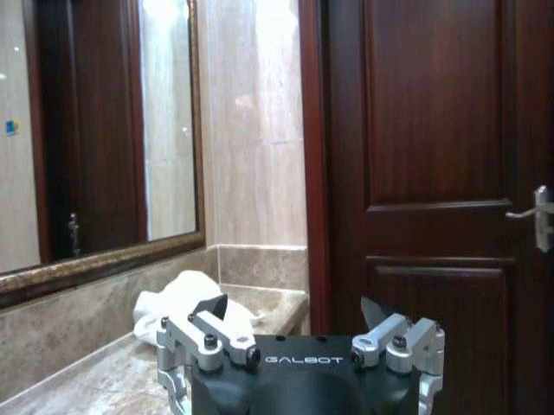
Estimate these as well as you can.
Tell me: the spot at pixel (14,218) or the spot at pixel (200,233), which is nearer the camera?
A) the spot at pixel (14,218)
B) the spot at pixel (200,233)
B)
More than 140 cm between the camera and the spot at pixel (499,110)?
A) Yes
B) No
B)
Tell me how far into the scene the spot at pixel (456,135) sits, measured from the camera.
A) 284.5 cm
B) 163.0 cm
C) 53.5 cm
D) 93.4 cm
D)
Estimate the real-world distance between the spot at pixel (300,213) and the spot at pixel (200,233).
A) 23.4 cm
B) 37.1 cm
B)
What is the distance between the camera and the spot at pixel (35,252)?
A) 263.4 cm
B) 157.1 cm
B)
